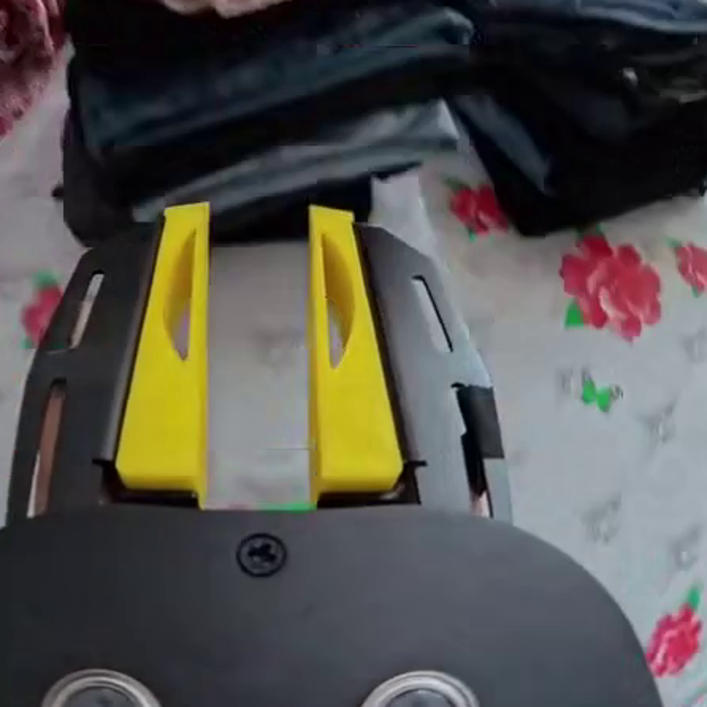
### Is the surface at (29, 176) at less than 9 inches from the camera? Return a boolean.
False

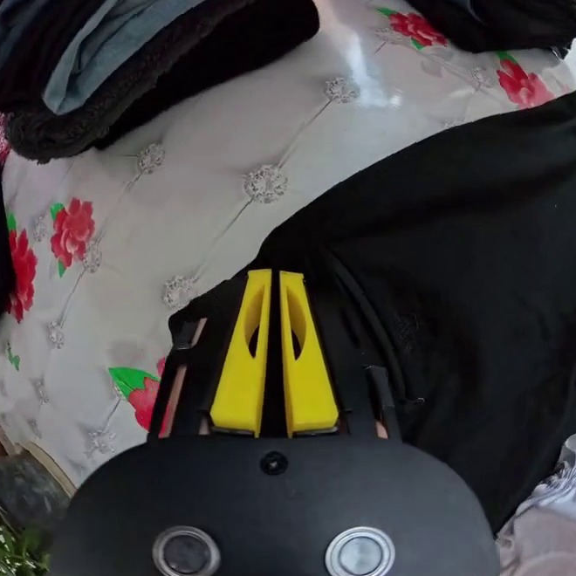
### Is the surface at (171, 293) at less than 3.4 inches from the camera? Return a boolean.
False

